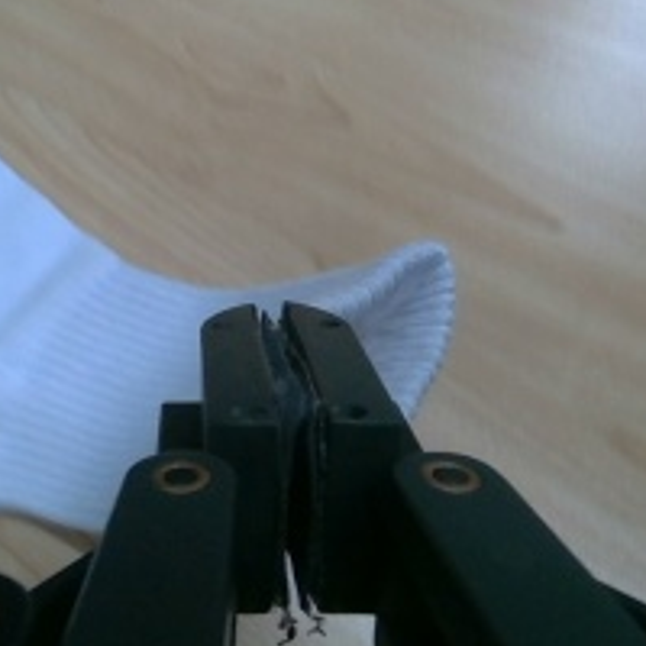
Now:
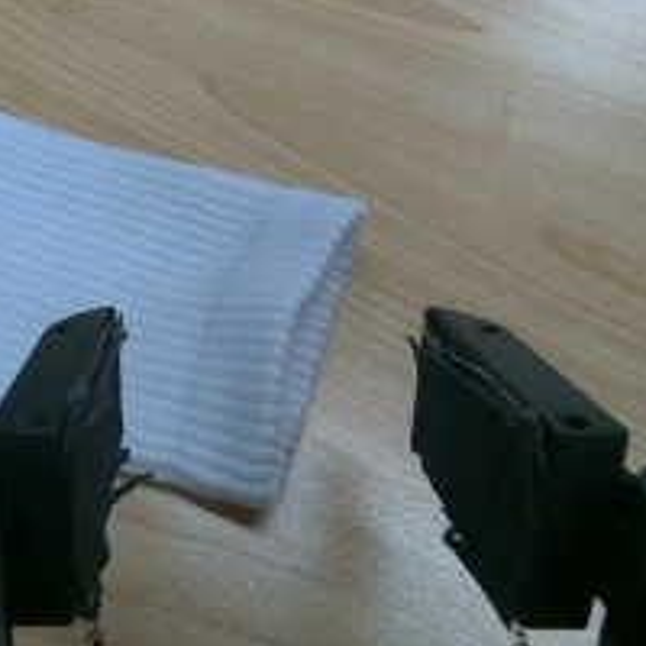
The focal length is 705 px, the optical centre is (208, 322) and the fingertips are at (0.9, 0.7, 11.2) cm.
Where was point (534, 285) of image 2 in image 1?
[600, 483]
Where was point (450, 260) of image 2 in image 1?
[527, 453]
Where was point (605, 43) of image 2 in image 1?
out of view
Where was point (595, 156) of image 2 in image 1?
out of view
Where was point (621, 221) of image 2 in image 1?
out of view
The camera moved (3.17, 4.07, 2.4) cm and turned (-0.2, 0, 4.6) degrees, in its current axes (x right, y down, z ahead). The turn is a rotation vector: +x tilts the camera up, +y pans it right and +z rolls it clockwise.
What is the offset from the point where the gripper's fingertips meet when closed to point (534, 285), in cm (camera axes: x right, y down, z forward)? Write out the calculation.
In image 1: (600, 483)
Lens distortion: small
Corrected for the turn = (600, 483) rotated by (0.2, 0, -4.6) degrees = (611, 448)
Parallax in y = 448 − 285 = 163 px
Pixels from centre = 448 − 322 = 126 px
Depth = (focal length × move down − pixels from centre × move ahead) / parallax = (705 × 4.07 − 126 × 2.4) / 163 = (2869.35 − 302.4) / 163 = 2566.95 / 163 = 15.7 cm
Right of the camera = (x − centre x) × depth / focal length = (534 − 208) × 15.7 / 705 = 7.3 cm
Down from the camera = (y − centre y) × depth / focal length = (285 − 322) × 15.7 / 705 = -0.8 cm
Offset = (right, down, depth) − fingertips = (7.3, -0.8, 15.7) − (0.9, 0.7, 11.2) = (6.4, -1.5, 4.5) cm
Would the fingertips close on that exact spot? no
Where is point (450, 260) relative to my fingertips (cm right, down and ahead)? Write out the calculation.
In image 1: (527, 453)
Lens distortion: small
Corrected for the turn = (527, 453) rotated by (0.2, 0, -4.6) degrees = (536, 424)
Parallax in y = 424 − 260 = 164 px
Pixels from centre = 424 − 322 = 102 px
Depth = (focal length × move down − pixels from centre × move ahead) / parallax = (705 × 4.07 − 102 × 2.4) / 164 = (2869.35 − 244.8) / 164 = 2624.55 / 164 = 16.0 cm
Right of the camera = (x − centre x) × depth / focal length = (450 − 208) × 16.0 / 705 = 5.5 cm
Down from the camera = (y − centre y) × depth / focal length = (260 − 322) × 16.0 / 705 = -1.4 cm
Offset = (right, down, depth) − fingertips = (5.5, -1.4, 16.0) − (0.9, 0.7, 11.2) = (4.6, -2.1, 4.8) cm
Would the fingertips close on that exact spot? no
